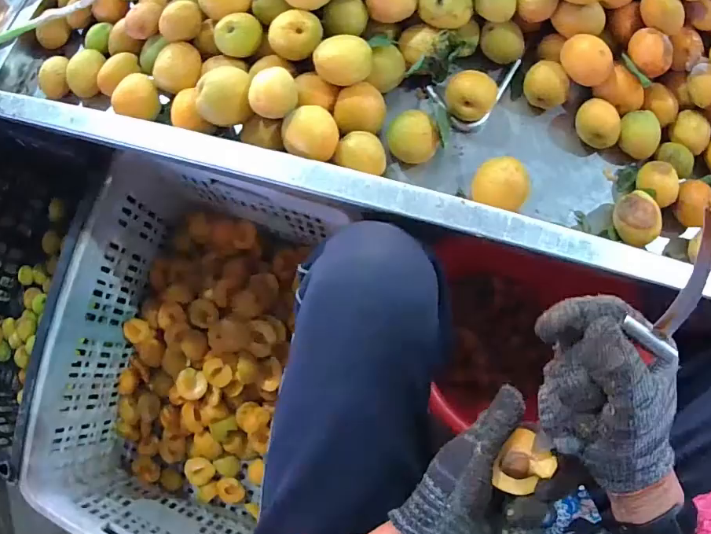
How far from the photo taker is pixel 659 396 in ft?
0.709

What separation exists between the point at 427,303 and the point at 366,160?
12.8 centimetres

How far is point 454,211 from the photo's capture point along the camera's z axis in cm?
36.2

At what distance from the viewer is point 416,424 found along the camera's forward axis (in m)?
0.349

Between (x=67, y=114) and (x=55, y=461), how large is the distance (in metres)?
0.485

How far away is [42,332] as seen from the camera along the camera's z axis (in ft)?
1.809

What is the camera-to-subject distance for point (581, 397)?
0.789 ft

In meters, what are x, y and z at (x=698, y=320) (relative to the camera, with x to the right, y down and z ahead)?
(0.467, 0.083, 0.543)

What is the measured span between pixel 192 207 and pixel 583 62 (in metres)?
0.624

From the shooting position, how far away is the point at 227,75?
36.8cm

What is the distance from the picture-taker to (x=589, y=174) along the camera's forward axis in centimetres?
41.9

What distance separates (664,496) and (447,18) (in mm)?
413

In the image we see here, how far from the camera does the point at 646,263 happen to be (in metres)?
0.352

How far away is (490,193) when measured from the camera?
379 mm

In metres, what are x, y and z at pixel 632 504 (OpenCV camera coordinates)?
(0.168, 0.155, 0.242)

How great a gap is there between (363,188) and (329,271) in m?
0.072

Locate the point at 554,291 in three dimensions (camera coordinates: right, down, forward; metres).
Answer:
(0.344, 0.045, 0.794)

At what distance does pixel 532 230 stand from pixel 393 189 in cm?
11.3
